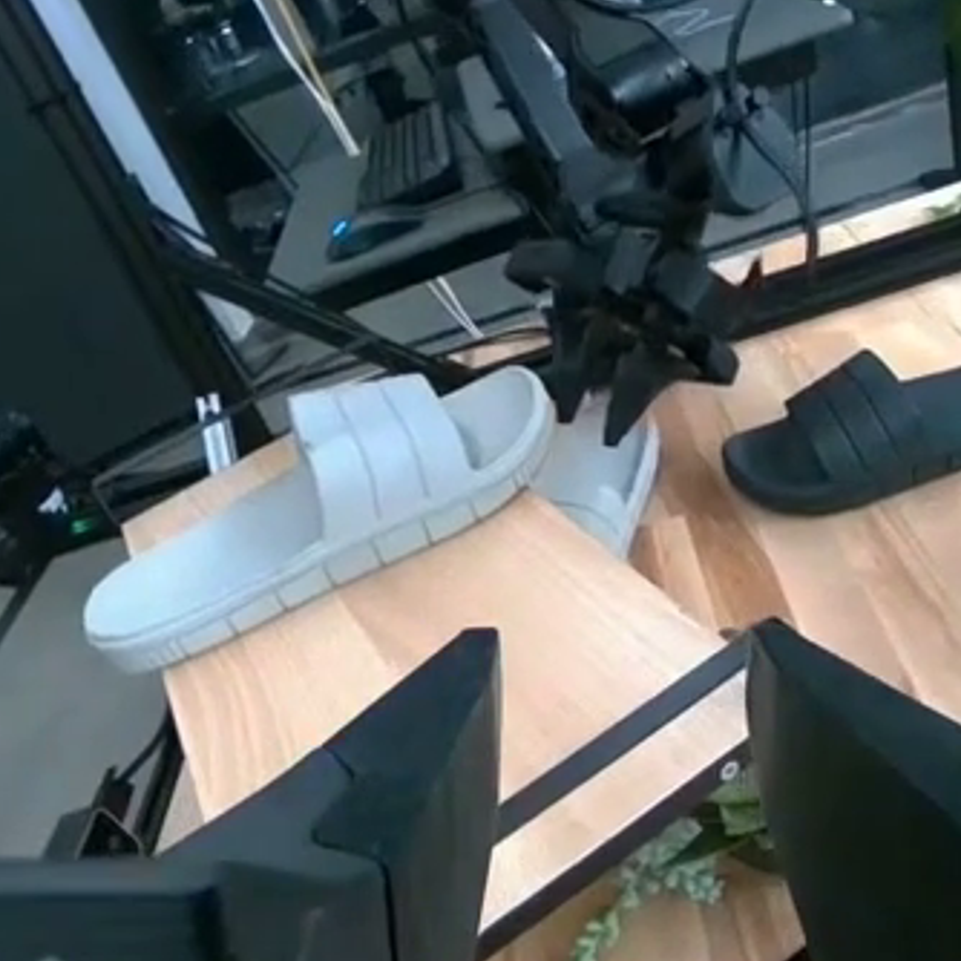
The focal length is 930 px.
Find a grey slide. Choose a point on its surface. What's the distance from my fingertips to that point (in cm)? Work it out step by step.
Where the fingertips would meet: at (636, 664), depth: about 10.9 cm
Grey slide: at (418, 458), depth: about 45.0 cm
Forward = object depth - fingertip depth = 45.0 - 10.9 = 34.1 cm
Right of the fingertips: about -7.2 cm
Down from the fingertips: about -4.1 cm
Distance = sqrt(forward^2 + right^2 + down^2) = sqrt(34.1^2 + (-7.2)^2 + (-4.1)^2) = 35.1 cm
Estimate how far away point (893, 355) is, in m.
0.75
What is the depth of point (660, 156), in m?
0.62
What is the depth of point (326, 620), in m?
0.45
